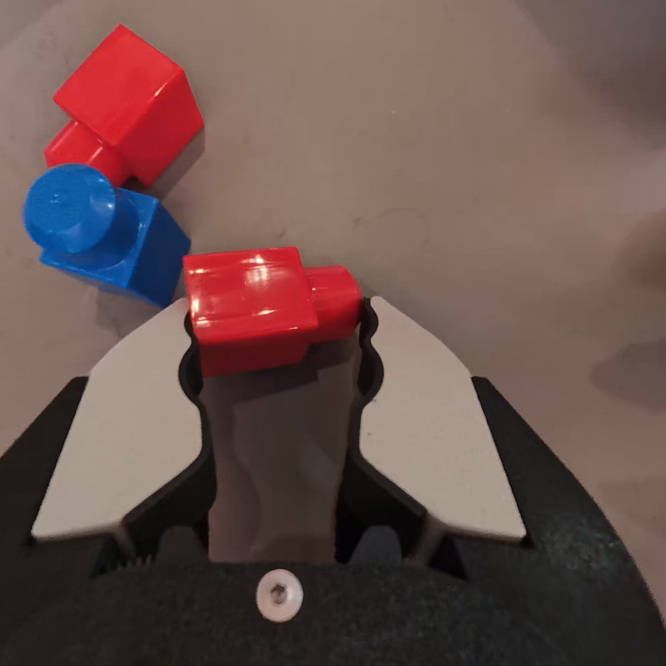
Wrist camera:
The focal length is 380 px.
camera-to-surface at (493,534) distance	64 millimetres
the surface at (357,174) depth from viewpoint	164 millimetres
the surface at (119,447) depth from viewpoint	69 millimetres
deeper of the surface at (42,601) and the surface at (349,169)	the surface at (349,169)
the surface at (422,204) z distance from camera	165 millimetres
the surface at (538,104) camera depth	175 millimetres
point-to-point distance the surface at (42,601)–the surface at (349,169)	164 millimetres
